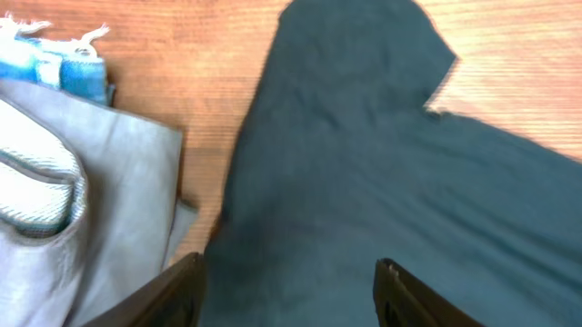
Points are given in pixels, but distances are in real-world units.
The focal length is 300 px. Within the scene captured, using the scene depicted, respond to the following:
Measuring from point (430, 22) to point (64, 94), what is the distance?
0.901ft

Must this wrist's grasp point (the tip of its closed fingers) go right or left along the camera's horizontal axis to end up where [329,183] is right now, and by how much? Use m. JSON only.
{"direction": "right", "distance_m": 0.033}

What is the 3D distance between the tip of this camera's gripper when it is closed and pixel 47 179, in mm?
147

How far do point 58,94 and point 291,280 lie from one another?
8.45 inches

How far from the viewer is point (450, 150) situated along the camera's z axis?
0.251 meters

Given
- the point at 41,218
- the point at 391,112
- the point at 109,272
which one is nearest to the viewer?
the point at 41,218

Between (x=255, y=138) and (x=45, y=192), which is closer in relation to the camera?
(x=45, y=192)

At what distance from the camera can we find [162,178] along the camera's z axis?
213 mm

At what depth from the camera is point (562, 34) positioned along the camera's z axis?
248mm

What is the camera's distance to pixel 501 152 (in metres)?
0.252

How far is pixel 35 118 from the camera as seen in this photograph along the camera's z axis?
172 millimetres

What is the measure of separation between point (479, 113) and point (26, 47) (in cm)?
33.5

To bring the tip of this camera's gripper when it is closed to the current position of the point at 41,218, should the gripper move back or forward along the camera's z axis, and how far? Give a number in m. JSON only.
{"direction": "forward", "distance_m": 0.056}

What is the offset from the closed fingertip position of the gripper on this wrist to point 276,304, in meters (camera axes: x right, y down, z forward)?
(-0.012, 0.088, 0.160)

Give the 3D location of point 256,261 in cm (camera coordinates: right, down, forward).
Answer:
(-3.0, 8.3, 25.3)

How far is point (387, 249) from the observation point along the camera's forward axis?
0.834 ft

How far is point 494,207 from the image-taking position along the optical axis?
25.4 centimetres

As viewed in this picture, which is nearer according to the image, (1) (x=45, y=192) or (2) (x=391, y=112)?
(1) (x=45, y=192)

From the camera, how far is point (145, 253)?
0.713 ft

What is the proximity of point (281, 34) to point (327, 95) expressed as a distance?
0.209ft

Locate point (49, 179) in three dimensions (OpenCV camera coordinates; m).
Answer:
(-0.132, 0.008, 0.159)

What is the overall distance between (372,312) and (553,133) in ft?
0.724

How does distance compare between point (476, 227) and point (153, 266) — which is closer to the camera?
point (153, 266)

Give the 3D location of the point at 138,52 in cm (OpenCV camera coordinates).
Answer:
(-12.7, -9.3, 24.2)

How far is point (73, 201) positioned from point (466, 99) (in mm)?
295

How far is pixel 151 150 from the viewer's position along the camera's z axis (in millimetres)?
206

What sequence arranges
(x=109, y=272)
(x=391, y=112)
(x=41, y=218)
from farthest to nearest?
1. (x=391, y=112)
2. (x=109, y=272)
3. (x=41, y=218)
